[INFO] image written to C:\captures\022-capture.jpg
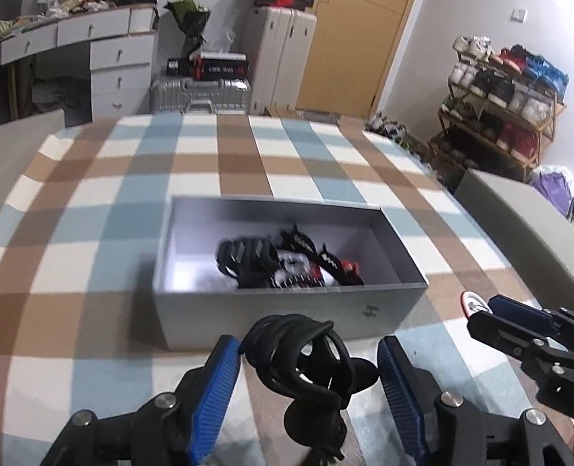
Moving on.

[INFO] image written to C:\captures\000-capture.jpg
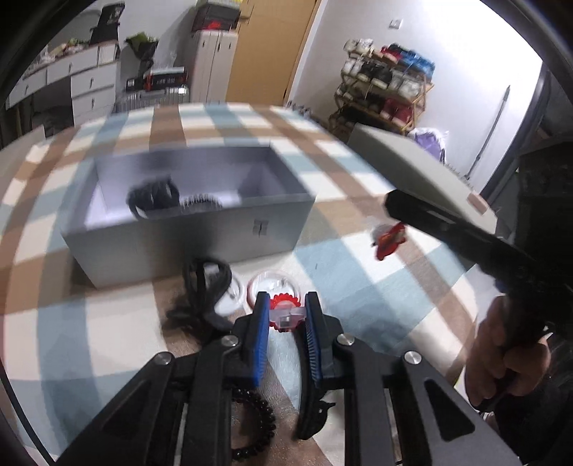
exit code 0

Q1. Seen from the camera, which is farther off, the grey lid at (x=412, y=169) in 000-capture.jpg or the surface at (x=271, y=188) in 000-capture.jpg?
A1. the grey lid at (x=412, y=169) in 000-capture.jpg

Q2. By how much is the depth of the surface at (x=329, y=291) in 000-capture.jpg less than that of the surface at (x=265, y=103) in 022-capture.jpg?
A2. 138.6 cm

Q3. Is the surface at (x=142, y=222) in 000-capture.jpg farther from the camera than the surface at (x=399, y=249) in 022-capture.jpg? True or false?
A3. false

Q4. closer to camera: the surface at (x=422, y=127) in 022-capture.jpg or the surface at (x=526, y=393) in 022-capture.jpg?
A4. the surface at (x=526, y=393) in 022-capture.jpg

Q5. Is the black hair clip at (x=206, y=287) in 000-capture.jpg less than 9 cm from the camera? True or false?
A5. false

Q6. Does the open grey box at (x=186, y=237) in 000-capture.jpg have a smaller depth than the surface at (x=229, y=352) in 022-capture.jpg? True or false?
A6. false

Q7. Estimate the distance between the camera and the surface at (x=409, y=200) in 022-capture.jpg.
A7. 43.5 cm

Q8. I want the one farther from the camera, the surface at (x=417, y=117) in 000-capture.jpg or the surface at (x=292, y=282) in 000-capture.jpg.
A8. the surface at (x=417, y=117) in 000-capture.jpg

